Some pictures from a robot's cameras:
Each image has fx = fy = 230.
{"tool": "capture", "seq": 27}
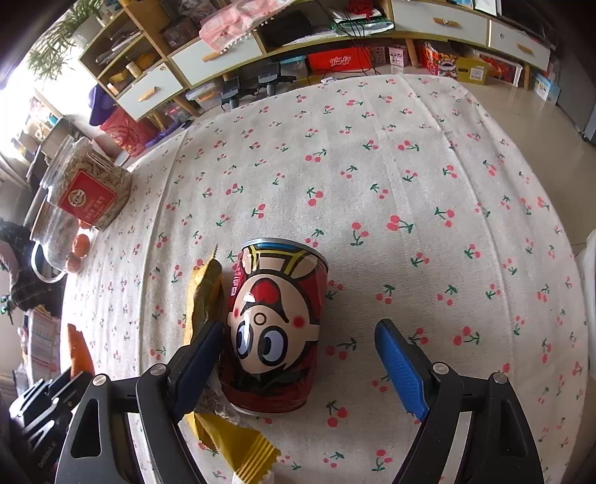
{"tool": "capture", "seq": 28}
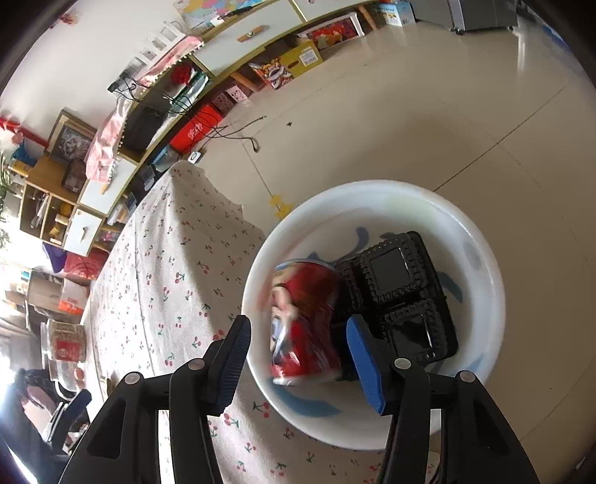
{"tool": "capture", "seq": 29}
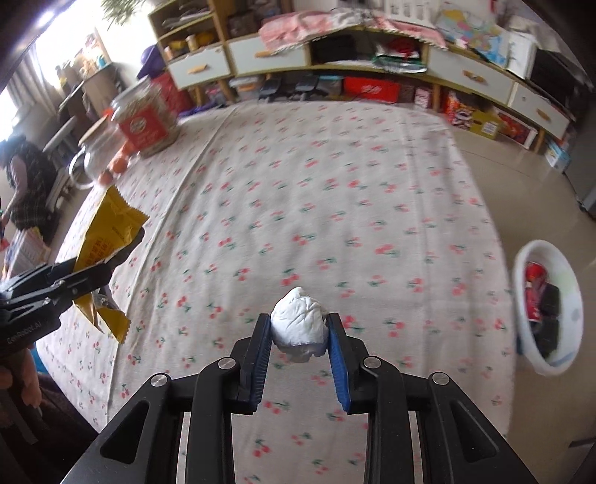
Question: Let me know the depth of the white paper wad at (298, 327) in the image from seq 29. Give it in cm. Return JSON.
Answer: {"estimate_cm": 10.6}

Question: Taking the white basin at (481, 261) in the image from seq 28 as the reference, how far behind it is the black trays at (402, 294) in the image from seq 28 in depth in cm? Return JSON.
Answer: {"estimate_cm": 4.8}

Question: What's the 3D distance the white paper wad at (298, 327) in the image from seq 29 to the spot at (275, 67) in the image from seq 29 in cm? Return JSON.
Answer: {"estimate_cm": 119.8}

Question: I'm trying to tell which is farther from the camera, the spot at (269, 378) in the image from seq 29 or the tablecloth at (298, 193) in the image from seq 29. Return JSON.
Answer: {"estimate": "tablecloth at (298, 193) in the image from seq 29"}

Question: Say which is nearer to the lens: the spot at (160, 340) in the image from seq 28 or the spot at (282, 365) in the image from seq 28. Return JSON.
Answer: {"estimate": "spot at (282, 365) in the image from seq 28"}

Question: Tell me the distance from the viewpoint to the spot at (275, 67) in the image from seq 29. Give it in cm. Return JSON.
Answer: {"estimate_cm": 80.5}

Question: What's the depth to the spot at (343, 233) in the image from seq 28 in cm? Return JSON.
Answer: {"estimate_cm": 21.4}

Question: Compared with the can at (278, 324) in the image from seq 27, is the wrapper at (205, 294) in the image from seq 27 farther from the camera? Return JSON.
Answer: {"estimate": true}

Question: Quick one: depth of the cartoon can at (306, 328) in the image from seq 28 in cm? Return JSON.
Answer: {"estimate_cm": 14.7}

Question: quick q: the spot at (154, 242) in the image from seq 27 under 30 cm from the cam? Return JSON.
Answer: {"estimate": true}

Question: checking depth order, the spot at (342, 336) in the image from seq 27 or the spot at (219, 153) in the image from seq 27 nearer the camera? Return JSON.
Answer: {"estimate": "spot at (342, 336) in the image from seq 27"}

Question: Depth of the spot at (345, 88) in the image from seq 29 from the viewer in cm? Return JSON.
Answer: {"estimate_cm": 88.9}

